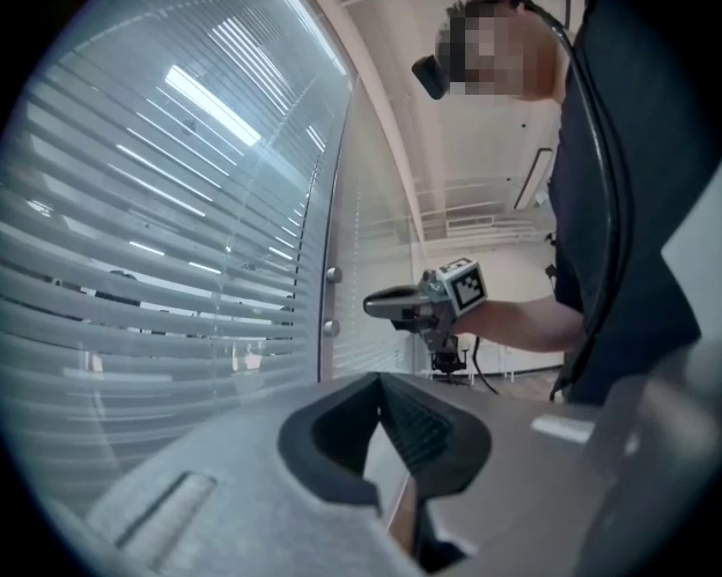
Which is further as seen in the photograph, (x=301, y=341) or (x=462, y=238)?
(x=462, y=238)

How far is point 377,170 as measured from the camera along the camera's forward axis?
0.80 metres

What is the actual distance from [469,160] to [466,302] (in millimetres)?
3205

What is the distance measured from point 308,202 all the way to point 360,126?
0.64 metres

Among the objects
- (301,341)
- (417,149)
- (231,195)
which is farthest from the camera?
(417,149)

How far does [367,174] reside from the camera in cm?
64.0

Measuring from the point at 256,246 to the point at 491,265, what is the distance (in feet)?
13.45

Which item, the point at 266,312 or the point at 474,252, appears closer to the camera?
the point at 266,312

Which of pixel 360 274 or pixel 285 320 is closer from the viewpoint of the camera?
pixel 285 320

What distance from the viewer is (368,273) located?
550mm

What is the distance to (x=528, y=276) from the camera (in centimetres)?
279.5

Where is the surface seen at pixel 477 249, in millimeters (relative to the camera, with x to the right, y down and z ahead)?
(2496, -848, 3281)

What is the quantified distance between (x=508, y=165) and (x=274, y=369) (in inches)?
150.18

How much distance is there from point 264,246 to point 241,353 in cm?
14.8

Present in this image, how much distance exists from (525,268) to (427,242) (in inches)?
88.74

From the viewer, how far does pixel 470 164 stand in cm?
219.4

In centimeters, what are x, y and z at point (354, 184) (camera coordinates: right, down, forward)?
(-2.2, -33.4, 51.0)

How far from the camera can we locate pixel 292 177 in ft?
0.93

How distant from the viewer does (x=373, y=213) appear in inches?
25.71

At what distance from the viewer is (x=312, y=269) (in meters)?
0.32

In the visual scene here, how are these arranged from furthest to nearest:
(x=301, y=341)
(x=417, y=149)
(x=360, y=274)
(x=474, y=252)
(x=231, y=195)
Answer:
1. (x=474, y=252)
2. (x=417, y=149)
3. (x=360, y=274)
4. (x=301, y=341)
5. (x=231, y=195)

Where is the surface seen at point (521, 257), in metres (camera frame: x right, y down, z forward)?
(3.463, -0.675, 2.934)

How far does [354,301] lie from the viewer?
0.45 meters
